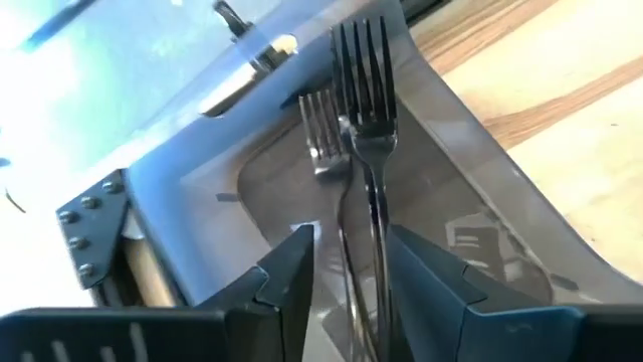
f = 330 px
Work out how far the gripper fingertips are from the dark-handled fork @ x=367, y=111. A rough figure will do.
Answer: 82 mm
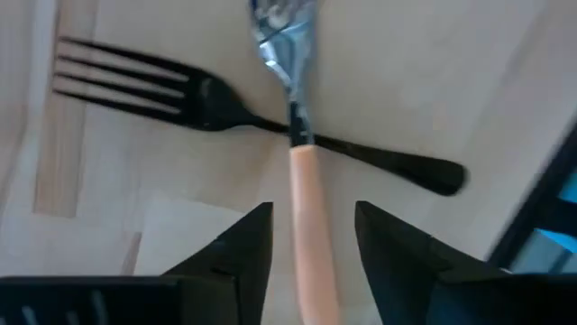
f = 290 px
Work out how far the gripper fingertips are from the black fork @ x=207, y=95. A rough figure will do.
Answer: 65 mm
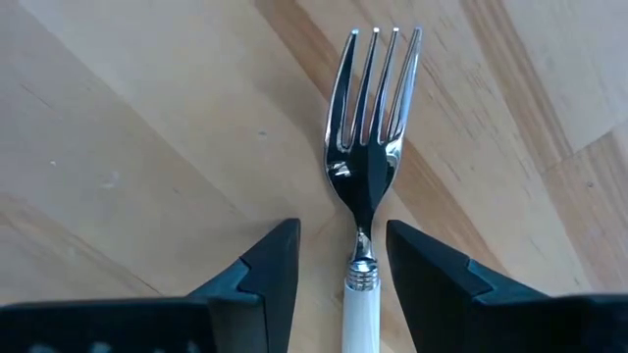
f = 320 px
Work out how far the gripper fingertips are from the white-handled fork @ x=371, y=186. A rough figure will do.
Answer: 21 mm
